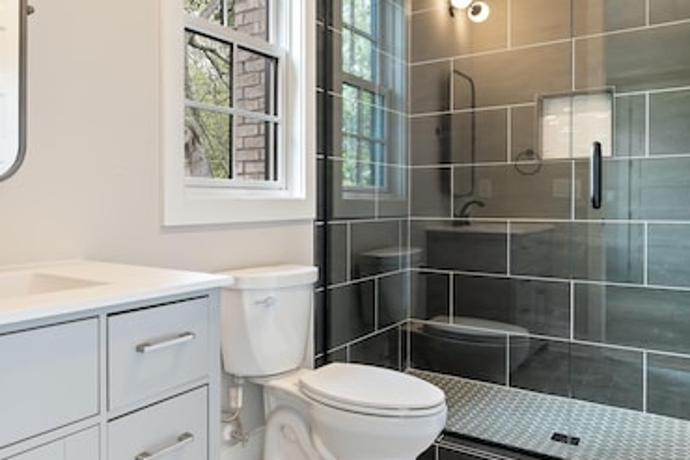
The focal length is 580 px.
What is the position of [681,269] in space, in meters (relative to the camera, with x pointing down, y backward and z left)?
(0.17, -2.85, -1.48)

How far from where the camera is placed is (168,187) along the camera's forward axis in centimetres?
173

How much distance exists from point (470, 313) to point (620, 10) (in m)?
1.62

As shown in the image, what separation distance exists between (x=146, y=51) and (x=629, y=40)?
2.26 meters

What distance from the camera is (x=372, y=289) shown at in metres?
2.82

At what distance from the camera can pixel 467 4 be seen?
3100 millimetres

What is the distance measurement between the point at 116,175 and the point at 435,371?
2185 millimetres

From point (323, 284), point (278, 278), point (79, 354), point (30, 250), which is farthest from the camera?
point (323, 284)

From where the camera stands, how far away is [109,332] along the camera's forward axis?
100 centimetres

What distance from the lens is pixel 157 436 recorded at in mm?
1111

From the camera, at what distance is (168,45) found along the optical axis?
1697mm

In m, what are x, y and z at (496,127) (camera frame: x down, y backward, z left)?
(-0.53, -3.10, -0.76)

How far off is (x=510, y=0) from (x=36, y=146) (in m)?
2.50

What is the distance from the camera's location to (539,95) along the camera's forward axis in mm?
3000

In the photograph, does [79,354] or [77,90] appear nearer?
[79,354]

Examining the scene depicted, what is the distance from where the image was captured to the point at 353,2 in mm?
2671

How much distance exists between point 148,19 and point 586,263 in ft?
7.61

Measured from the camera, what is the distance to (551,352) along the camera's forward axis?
121 inches

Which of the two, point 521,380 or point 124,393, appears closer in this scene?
point 124,393

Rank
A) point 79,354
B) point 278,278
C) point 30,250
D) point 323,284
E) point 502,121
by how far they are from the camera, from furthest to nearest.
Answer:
point 502,121 → point 323,284 → point 278,278 → point 30,250 → point 79,354

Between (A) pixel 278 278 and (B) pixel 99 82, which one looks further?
(A) pixel 278 278

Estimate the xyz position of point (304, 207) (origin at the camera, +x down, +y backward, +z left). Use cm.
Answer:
(-9, -237, 17)

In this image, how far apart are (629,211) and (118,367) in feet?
8.43
